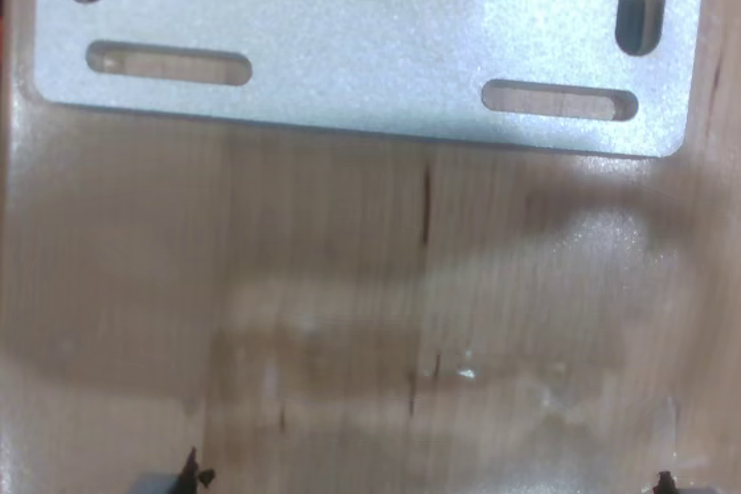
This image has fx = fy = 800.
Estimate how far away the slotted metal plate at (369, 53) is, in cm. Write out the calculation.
Real span ≈ 13.5 cm
Opposite edges: (28, 65), (692, 65)
Span in the image = 692 − 28 = 664 px
Distance from the camera = focal length × real span ÷ span in the image = 800 × 13.5 ÷ 664 = 16.3 cm
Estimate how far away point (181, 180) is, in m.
0.17
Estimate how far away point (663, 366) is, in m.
0.18
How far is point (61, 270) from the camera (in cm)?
17.3
